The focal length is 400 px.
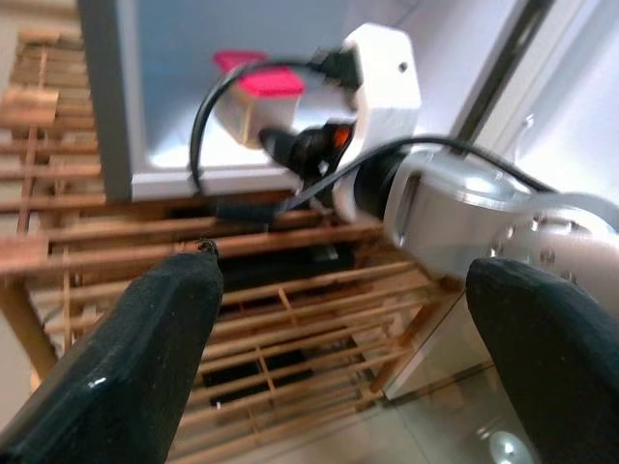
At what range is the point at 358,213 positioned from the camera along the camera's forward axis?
257 millimetres

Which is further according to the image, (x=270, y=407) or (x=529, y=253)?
(x=270, y=407)

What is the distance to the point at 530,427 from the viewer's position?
0.257ft

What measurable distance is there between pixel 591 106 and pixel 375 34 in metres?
0.26

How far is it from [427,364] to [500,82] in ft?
1.96

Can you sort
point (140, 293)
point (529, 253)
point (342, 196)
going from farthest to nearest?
1. point (342, 196)
2. point (529, 253)
3. point (140, 293)

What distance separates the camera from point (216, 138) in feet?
1.23

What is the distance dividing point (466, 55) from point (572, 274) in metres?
0.35

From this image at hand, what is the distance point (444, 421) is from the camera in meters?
0.91

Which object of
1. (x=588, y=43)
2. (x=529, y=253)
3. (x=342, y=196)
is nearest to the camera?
(x=529, y=253)

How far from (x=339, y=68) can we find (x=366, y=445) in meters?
0.84

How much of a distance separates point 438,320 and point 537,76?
47.8 centimetres

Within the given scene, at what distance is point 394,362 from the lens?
80.9cm

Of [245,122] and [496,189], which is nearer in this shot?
[496,189]

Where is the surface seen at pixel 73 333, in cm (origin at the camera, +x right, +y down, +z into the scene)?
(-23.2, 9.8, 37.8)

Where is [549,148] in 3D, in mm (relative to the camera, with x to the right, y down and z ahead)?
(230, -82, 377)

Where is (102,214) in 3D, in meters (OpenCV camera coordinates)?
(-0.189, -0.017, 0.352)

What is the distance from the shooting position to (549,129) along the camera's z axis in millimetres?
369

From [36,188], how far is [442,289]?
0.56 metres

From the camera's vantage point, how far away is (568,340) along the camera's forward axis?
0.07m

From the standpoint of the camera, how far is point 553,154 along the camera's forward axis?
37.7 cm

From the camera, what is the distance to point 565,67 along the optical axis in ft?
1.04

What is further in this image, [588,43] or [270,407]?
[270,407]
